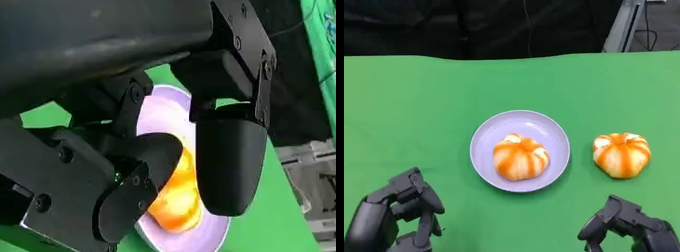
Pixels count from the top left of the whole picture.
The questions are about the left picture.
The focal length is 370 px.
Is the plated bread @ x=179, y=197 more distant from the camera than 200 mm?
yep

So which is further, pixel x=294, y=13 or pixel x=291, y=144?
That's pixel x=291, y=144.

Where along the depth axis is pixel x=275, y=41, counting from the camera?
Its depth is about 1002 mm.

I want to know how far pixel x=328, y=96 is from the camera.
Pixel x=328, y=96 sits about 1012 mm away.

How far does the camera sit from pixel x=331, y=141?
1091 mm, roughly.

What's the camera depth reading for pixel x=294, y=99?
Its depth is about 1051 mm.

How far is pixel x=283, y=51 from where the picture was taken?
1007 mm from the camera.

